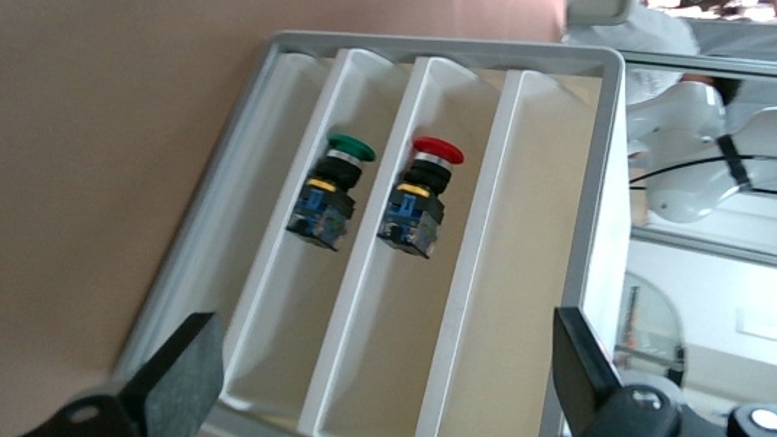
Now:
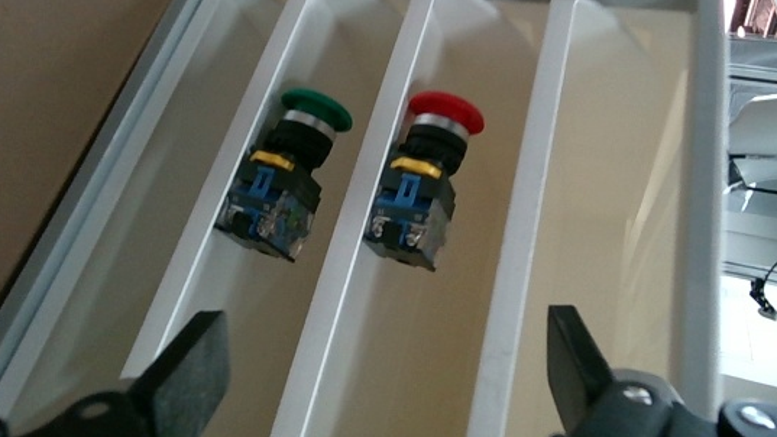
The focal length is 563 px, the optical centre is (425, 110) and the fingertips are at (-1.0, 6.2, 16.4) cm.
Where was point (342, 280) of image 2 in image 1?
[363, 263]
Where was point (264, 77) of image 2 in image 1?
[315, 126]
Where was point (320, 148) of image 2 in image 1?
[353, 175]
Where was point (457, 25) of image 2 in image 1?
[450, 83]
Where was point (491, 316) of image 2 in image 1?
[452, 286]
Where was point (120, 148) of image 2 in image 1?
[224, 174]
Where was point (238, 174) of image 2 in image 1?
[299, 193]
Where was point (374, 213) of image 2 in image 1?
[385, 220]
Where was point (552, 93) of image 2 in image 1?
[500, 141]
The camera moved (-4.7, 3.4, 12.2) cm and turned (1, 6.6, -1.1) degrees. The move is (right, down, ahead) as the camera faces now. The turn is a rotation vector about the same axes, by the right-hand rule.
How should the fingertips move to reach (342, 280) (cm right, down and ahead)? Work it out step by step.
Match in image 1: (363, 263)
Lens distortion: small
Without the rotation = (363, 263) rotated by (-1, -6.6, 1.1) degrees = (293, 275)
Parallax in x = 293 - 342 = -49 px
Pixels from centre = 293 - 425 = -132 px
Depth = (focal length × move right - pixels from centre × move ahead) / parallax = (563 × (-4.7) - (-132) × 12.2) / (-49) = (-2646.1 - (-1610.4)) / (-49) = -1035.7 / (-49) = 21.1 cm
Right of the camera = (x - centre x) × depth / focal length = (342 - 425) × 21.1 / 563 = -3.1 cm
Down from the camera = (y - centre y) × depth / focal length = (280 - 110) × 21.1 / 563 = 6.4 cm
From the fingertips = (right, down, depth) - fingertips = (-3.1, 6.4, 21.1) - (-1.0, 6.2, 16.4) = (-2.1, 0.2, 4.7) cm
Is that point where the fingertips would close? no
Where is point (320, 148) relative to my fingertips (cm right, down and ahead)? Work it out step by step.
Match in image 1: (353, 175)
Lens distortion: small
Without the rotation = (353, 175) rotated by (-1, -6.6, 1.1) degrees = (284, 184)
Parallax in x = 284 - 320 = -36 px
Pixels from centre = 284 - 425 = -141 px
Depth = (focal length × move right - pixels from centre × move ahead) / parallax = (563 × (-4.7) - (-141) × 12.2) / (-36) = (-2646.1 - (-1720.2)) / (-36) = -925.9 / (-36) = 25.7 cm
Right of the camera = (x - centre x) × depth / focal length = (320 - 425) × 25.7 / 563 = -4.8 cm
Down from the camera = (y - centre y) × depth / focal length = (148 - 110) × 25.7 / 563 = 1.7 cm
From the fingertips = (right, down, depth) - fingertips = (-4.8, 1.7, 25.7) - (-1.0, 6.2, 16.4) = (-3.8, -4.5, 9.3) cm
Is that point where the fingertips would close? no
